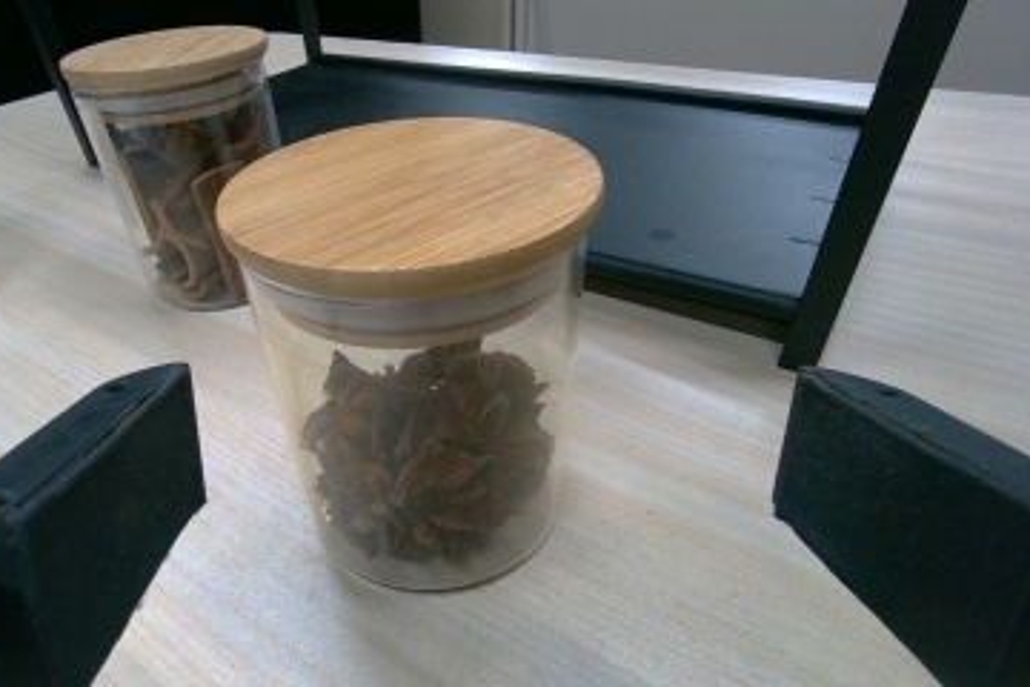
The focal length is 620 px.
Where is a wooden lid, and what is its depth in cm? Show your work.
Pixel: (170, 58)
Edges: (65, 76), (265, 43)
Span in pixels = sqrt((265 - 65)^2 + (76 - 43)^2) = 203 px
Real span: about 6.2 cm
Distance from the camera = focal length * real span / span in pixels = 620 * 6.2 / 203 = 18.9 cm
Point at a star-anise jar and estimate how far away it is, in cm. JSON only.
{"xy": [404, 221], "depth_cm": 9.7}
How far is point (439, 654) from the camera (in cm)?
12.8
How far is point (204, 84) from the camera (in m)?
0.194
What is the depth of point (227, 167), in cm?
21.3
